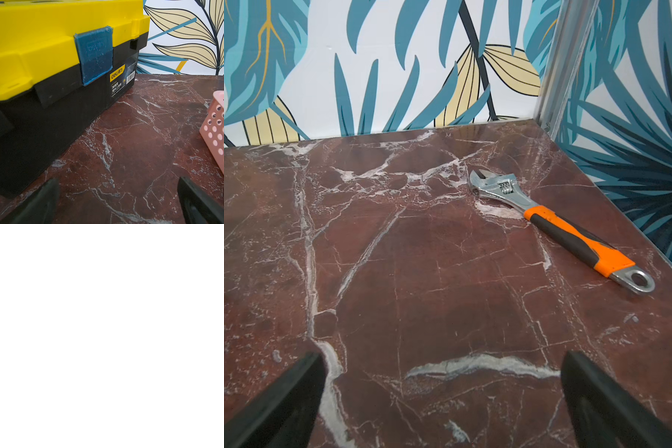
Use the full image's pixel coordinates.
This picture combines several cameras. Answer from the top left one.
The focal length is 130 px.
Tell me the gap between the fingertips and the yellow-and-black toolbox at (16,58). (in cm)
11.9 centimetres.
